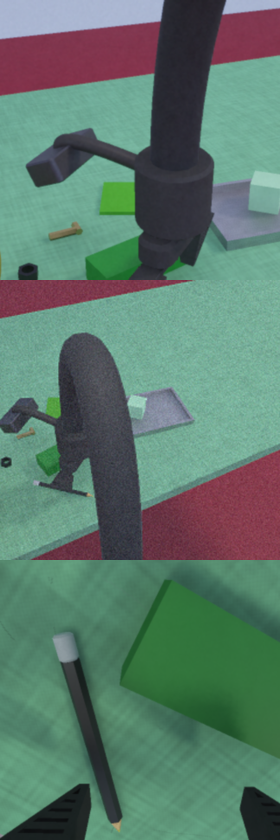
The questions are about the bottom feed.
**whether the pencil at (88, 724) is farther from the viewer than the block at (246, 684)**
Yep.

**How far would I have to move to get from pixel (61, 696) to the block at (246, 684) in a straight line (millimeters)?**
It comes to 85 mm.

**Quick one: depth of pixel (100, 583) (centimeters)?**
It's about 12.1 cm away.

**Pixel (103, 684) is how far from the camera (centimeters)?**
It's roughly 13.8 cm from the lens.

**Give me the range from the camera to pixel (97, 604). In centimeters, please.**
The depth is 12.4 cm.

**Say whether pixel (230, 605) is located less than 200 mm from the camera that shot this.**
Yep.

